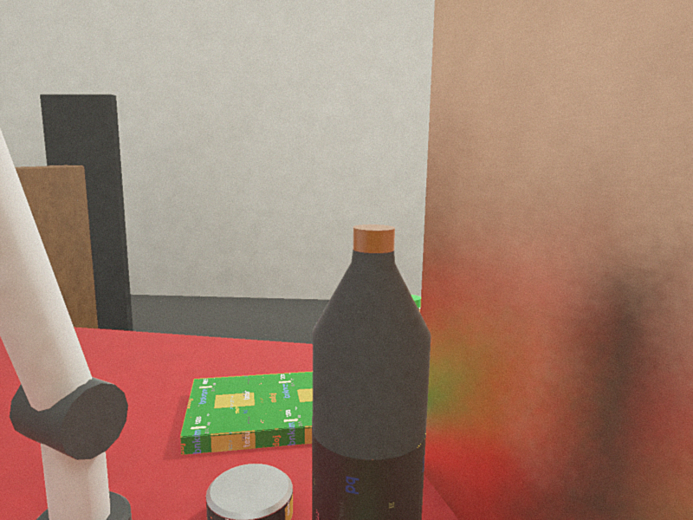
I want to know how far point (x=529, y=230) is from the camera. Answer in a sentence.

Measured from the camera, point (x=529, y=230) is 0.396 m away.

Looking at this photo, is the book near (x=248, y=412) or the bottle near (x=370, y=390) farther from where the picture was taken? Answer in a sentence.

Between the book near (x=248, y=412) and the bottle near (x=370, y=390), the one lying at greater depth is the book.

how much behind point (x=414, y=373) is the can near (x=250, y=494)
Answer in a sentence.

How much farther the can near (x=250, y=494) is than point (x=414, y=373) from the camera: 0.148 m.

What depth does the camera see point (x=443, y=446) at? Answer in a sentence.

Point (x=443, y=446) lies at roughly 0.548 m from the camera.

Depth-wise, how much farther is point (x=229, y=390) than point (x=63, y=405)? Answer in a sentence.

Depth-wise, point (x=229, y=390) exceeds point (x=63, y=405) by 0.333 m.

Point (x=430, y=478) further away than point (x=653, y=515)?

yes

